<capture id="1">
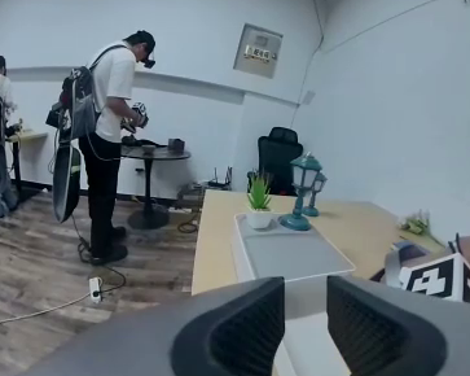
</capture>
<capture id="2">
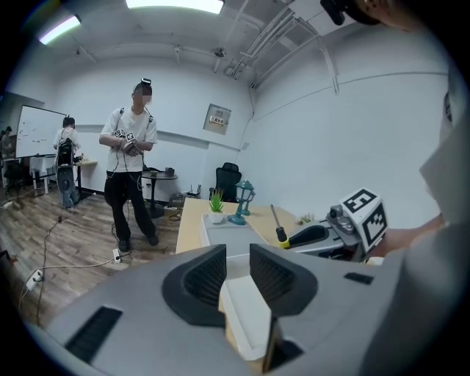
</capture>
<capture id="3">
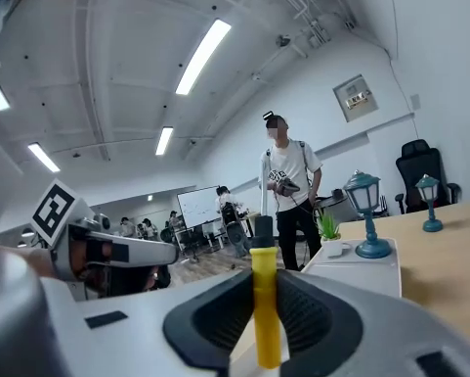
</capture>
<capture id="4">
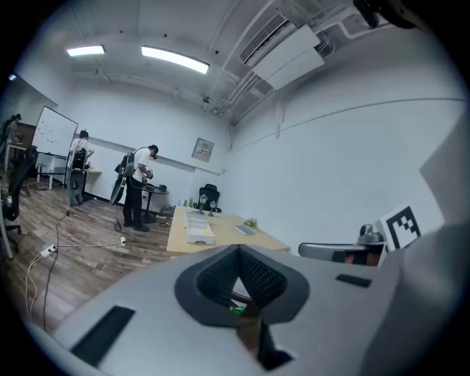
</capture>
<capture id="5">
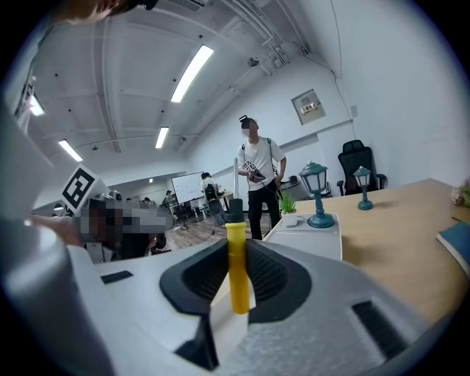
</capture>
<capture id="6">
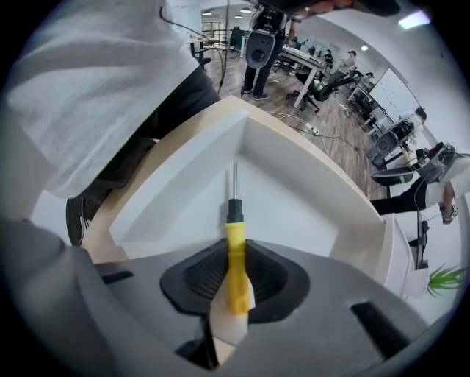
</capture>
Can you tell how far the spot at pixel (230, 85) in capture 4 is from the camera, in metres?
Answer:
about 1.90 metres
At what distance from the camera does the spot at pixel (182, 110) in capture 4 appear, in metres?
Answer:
about 2.37 metres
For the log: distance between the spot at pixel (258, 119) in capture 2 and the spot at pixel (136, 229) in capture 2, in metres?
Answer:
about 2.74 metres
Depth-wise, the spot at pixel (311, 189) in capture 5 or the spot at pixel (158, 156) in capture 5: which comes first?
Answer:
the spot at pixel (311, 189) in capture 5
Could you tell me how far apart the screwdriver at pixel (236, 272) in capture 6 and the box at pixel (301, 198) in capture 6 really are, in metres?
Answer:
about 0.11 metres
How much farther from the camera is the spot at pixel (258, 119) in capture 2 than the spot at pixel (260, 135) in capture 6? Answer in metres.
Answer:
1.80 metres
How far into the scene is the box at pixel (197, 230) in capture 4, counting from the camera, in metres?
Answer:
about 0.80 metres
